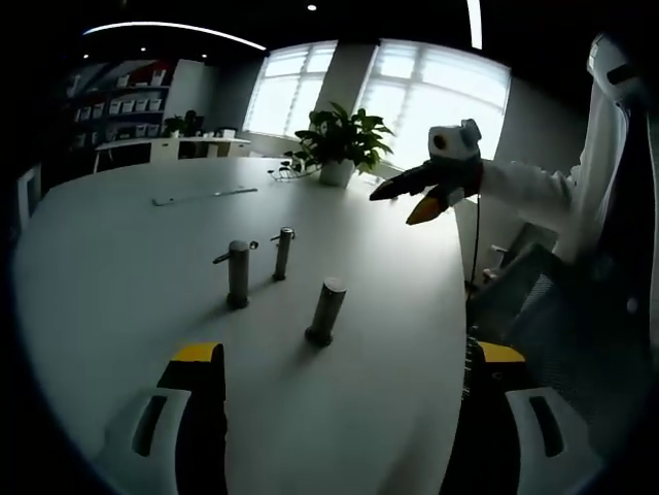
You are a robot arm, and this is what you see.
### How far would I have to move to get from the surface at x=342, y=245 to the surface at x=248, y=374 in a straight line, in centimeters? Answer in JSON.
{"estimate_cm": 28.7}

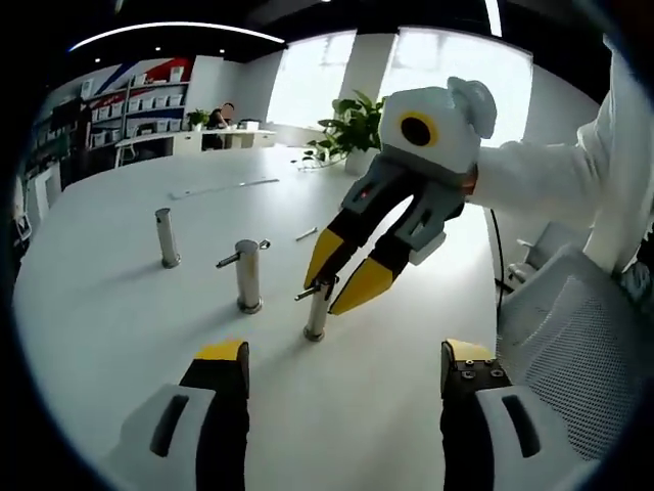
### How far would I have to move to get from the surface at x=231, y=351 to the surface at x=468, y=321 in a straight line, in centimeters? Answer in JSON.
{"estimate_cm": 26.8}

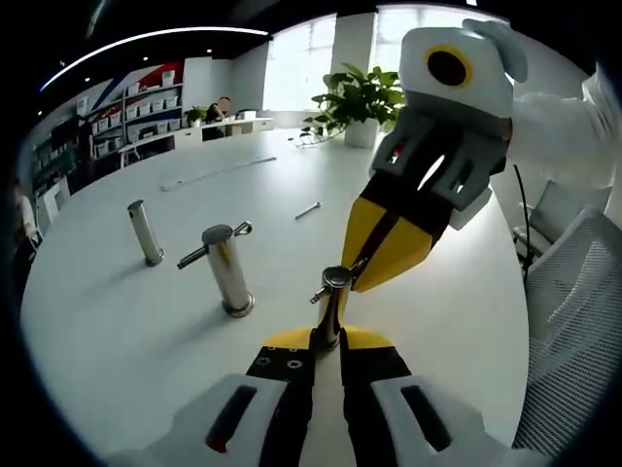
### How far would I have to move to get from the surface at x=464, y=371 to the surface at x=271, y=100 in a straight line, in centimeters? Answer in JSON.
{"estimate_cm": 443.5}

